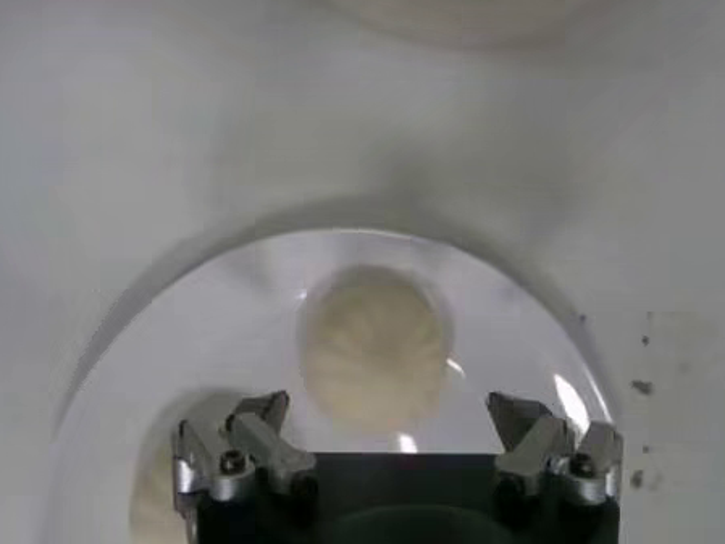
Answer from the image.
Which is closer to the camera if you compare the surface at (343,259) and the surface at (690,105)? the surface at (343,259)
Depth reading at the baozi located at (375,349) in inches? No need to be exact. 12 in
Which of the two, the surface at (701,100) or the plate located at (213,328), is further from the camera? the surface at (701,100)
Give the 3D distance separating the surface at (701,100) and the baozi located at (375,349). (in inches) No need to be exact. 11 in
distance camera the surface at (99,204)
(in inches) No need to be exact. 12 in
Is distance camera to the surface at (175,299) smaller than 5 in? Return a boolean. false
